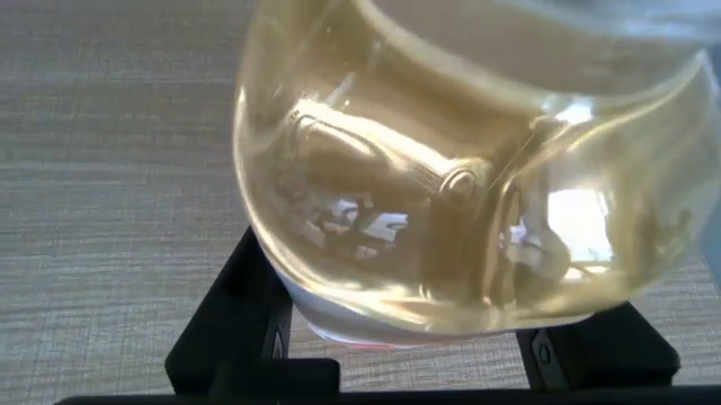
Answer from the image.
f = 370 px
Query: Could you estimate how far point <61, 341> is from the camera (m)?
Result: 0.142 meters.
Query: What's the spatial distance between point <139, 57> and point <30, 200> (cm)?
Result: 9.0 centimeters.
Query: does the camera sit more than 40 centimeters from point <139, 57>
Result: No.
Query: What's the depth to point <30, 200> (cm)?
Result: 16.2 centimeters.
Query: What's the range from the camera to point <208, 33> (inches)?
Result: 8.2 inches.
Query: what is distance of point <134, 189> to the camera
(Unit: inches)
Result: 6.6 inches.
